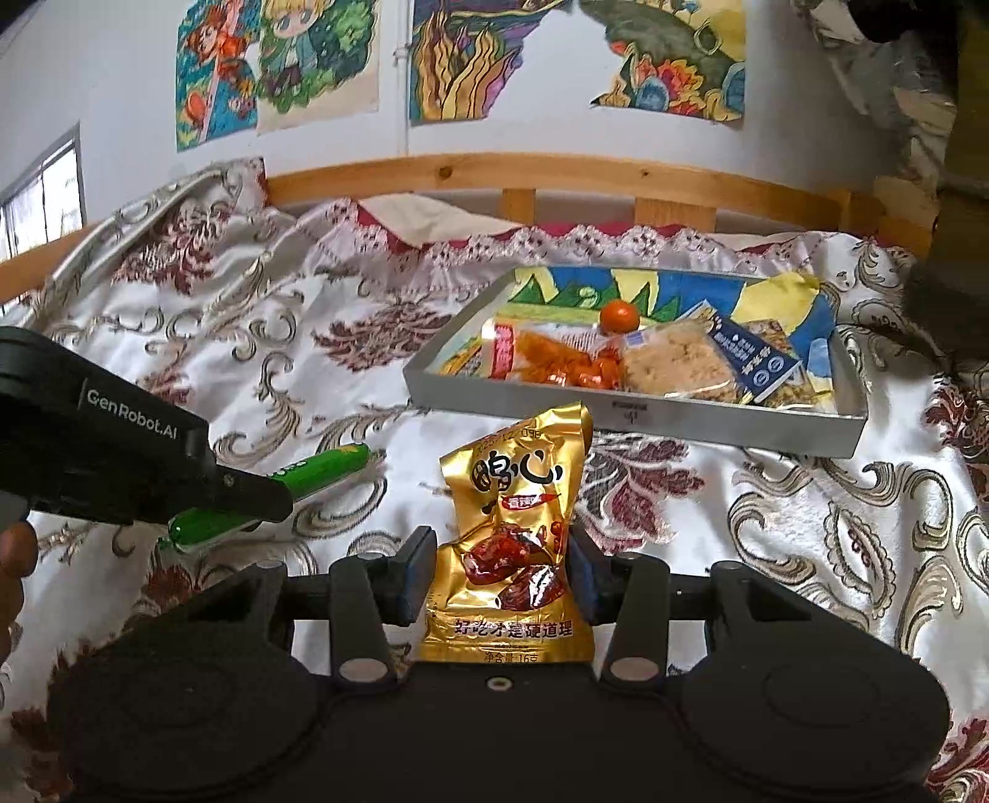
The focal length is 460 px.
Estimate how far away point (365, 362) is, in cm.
43.2
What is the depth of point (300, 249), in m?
0.54
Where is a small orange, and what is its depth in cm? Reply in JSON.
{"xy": [619, 316], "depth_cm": 36.6}
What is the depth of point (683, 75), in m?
0.50
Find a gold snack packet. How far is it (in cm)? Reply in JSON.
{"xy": [499, 603], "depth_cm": 12.2}
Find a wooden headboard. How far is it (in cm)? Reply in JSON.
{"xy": [671, 193], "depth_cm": 55.2}
